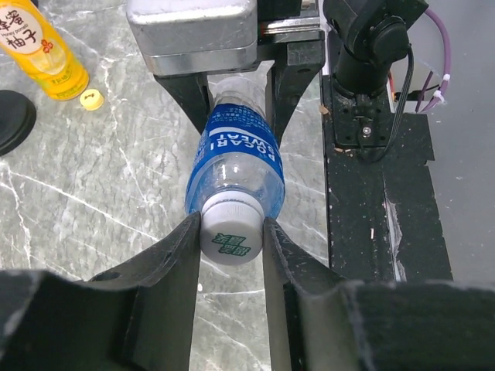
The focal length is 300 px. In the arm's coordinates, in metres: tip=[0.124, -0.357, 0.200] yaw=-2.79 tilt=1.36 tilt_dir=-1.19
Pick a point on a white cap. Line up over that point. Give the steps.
White cap: at (233, 214)
Where the gripper would land: (234, 223)
Error right in the picture ≈ 0.002 m
Error up in the picture ≈ -0.003 m
Picture right, in the arm's axes = (cos(yaw), sin(yaw)) = (cos(-2.79), sin(-2.79)) = (-0.939, -0.344)
Picture up, in the arm's axes = (-sin(yaw), cos(yaw)) = (0.344, -0.939)
Move = error right · picture right + error up · picture up = 0.002 · (-0.939, -0.344) + (-0.003) · (0.344, -0.939) = (-0.003, 0.002) m
New position = tip + move = (0.124, -0.357) + (-0.003, 0.002) = (0.121, -0.355) m
Length of the move = √((-0.003)² + 0.002²) = 0.004 m
Lined up before moving (within 0.02 m)? 0.004 < 0.02, so yes
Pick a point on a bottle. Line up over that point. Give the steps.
Bottle: at (29, 39)
Where the gripper would land: (234, 223)
Error right in the picture ≈ -0.268 m
Error up in the picture ≈ 0.266 m
Picture right, in the arm's axes = (cos(yaw), sin(yaw)) = (cos(-2.79), sin(-2.79)) = (-0.939, -0.344)
Picture up, in the arm's axes = (-sin(yaw), cos(yaw)) = (0.344, -0.939)
Move = error right · picture right + error up · picture up = -0.268 · (-0.939, -0.344) + 0.266 · (0.344, -0.939) = (0.343, -0.158) m
New position = tip + move = (0.124, -0.357) + (0.343, -0.158) = (0.467, -0.515) m
Length of the move = √(0.343² + (-0.158)²) = 0.378 m
Lined up before moving (within 0.02 m)? 0.378 ≥ 0.02, so no
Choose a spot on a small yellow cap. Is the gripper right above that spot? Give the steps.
Small yellow cap: at (91, 100)
Where the gripper would land: (234, 223)
Error right in the picture ≈ -0.238 m
Error up in the picture ≈ 0.250 m
Picture right, in the arm's axes = (cos(yaw), sin(yaw)) = (cos(-2.79), sin(-2.79)) = (-0.939, -0.344)
Picture up, in the arm's axes = (-sin(yaw), cos(yaw)) = (0.344, -0.939)
Move = error right · picture right + error up · picture up = -0.238 · (-0.939, -0.344) + 0.250 · (0.344, -0.939) = (0.309, -0.153) m
New position = tip + move = (0.124, -0.357) + (0.309, -0.153) = (0.433, -0.510) m
Length of the move = √(0.309² + (-0.153)²) = 0.345 m
Lined up (within 0.02 m)? 0.345 ≥ 0.02, so no
